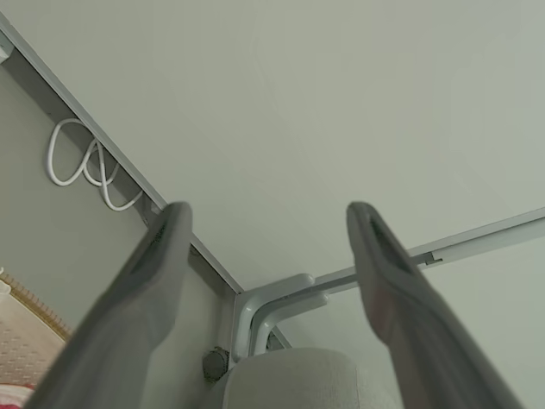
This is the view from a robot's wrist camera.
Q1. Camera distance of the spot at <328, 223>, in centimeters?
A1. 81.6 cm.

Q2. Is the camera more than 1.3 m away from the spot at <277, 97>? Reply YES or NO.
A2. NO.

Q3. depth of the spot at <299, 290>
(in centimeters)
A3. 93.8 cm.

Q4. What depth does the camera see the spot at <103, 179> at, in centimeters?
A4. 78.2 cm.

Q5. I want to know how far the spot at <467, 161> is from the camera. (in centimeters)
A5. 70.8 cm.

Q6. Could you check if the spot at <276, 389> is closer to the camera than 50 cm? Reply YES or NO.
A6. NO.

